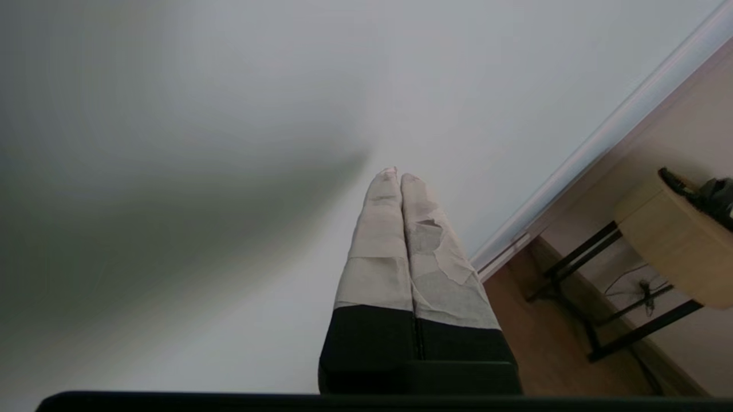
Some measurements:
### The spot at (690, 119) from the side table @ (676, 252), distance (metres)? Leave out the unit.
0.460

### Could you tell me how far apart the spot at (684, 202) and the spot at (642, 220) really are (metres)? Leave out the unit.
0.107

### Find which of the spot at (588, 309) and the side table @ (676, 252) lies farther from the camera.
spot at (588, 309)

### From the spot at (656, 379), how far is the spot at (708, 153) (metres)? Leave out the unit.
0.770

### distance from camera to the spot at (656, 379) (metres)? Leave out the unit.
1.254

### Which object, the spot at (684, 202) or the spot at (547, 266), has more distance to the camera?
spot at (547, 266)

### Compute the depth of the spot at (690, 119) in camera coordinates. Answer in metres. Leave out the unit.
1.141

